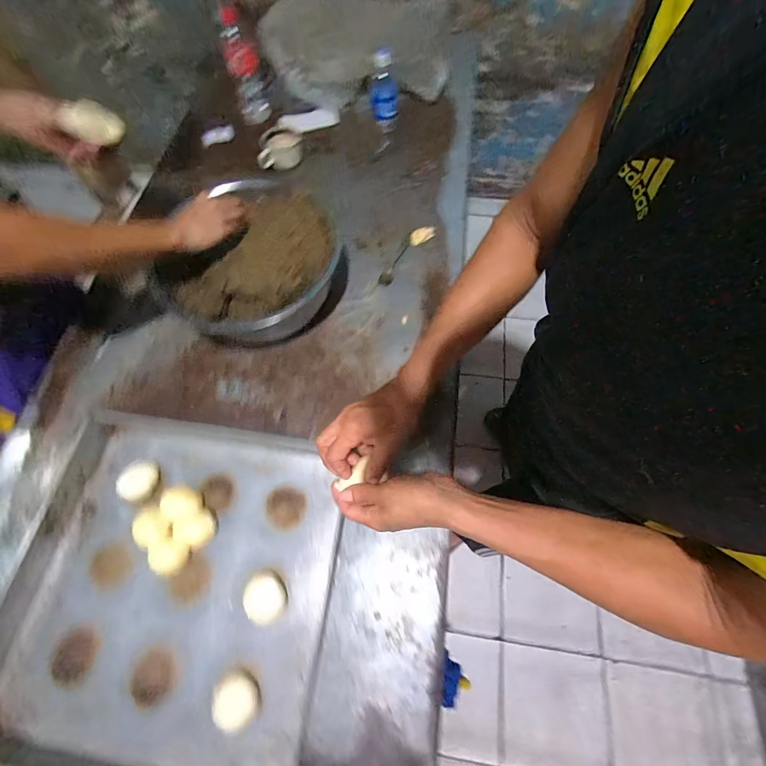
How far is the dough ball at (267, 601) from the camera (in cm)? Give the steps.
Edge pixels: (264, 570), (264, 625)
True size across the line of sight: about 8.2 cm
Apparent size = 625 - 570 = 55 px
Focal length: about 360 px
Distance from the camera = focal length * true size / apparent size = 360 * 8.2 / 55 = 53.7 cm
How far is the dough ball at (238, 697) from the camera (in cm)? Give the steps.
Edge pixels: (235, 670), (235, 732)
True size across the line of sight: about 8.4 cm
Apparent size = 732 - 670 = 62 px
Distance from the camera = focal length * true size / apparent size = 360 * 8.4 / 62 = 48.8 cm
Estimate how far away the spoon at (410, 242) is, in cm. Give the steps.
Edge pixels: (431, 225), (377, 283)
True size across the line of sight: about 17.4 cm
Apparent size = sqrt((431 - 377)^2 + (283 - 225)^2) = 79 px
Distance from the camera = focal length * true size / apparent size = 360 * 17.4 / 79 = 79.3 cm
